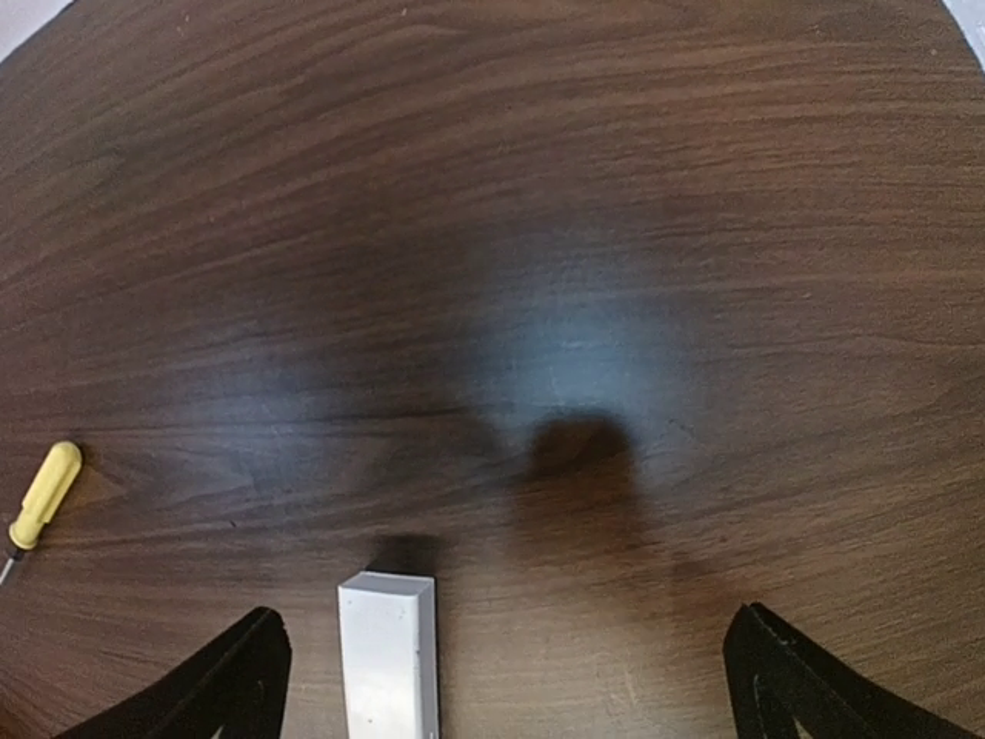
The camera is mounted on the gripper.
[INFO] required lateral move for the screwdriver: Left.
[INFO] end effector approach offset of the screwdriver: 3.7 inches.
